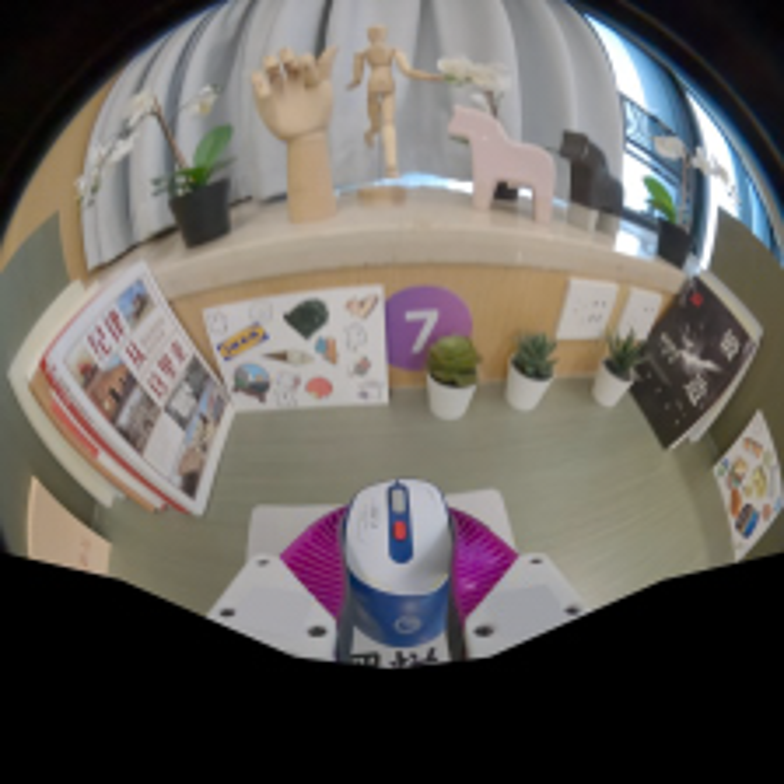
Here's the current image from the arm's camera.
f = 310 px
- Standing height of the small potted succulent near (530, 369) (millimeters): 90
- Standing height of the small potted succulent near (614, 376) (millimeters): 103
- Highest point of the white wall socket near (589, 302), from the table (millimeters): 156
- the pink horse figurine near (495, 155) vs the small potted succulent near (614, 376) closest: pink horse figurine
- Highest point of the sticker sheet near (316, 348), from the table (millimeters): 140
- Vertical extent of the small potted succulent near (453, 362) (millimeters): 93
